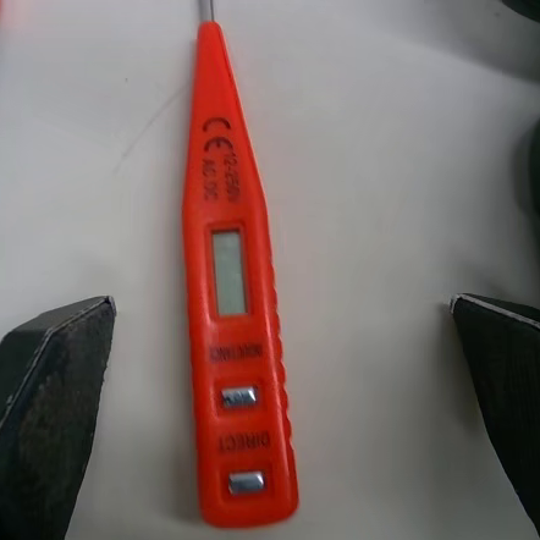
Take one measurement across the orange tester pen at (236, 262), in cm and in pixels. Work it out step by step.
Actual size ≈ 1.7 cm
Edges: (186, 267), (271, 259)
Apparent size = √((271 − 186)² + (267 − 259)²) = 85 px
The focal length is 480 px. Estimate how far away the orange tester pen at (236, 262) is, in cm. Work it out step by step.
Distance from the camera = focal length × actual size / apparent size = 480 × 1.7 / 85 = 9.6 cm
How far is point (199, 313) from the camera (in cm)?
9.2
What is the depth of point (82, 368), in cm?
7.8
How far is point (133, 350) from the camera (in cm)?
9.7
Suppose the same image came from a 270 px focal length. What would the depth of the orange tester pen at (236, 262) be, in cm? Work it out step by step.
Distance from the camera = focal length × actual size / apparent size = 270 × 1.7 / 85 = 5.4 cm
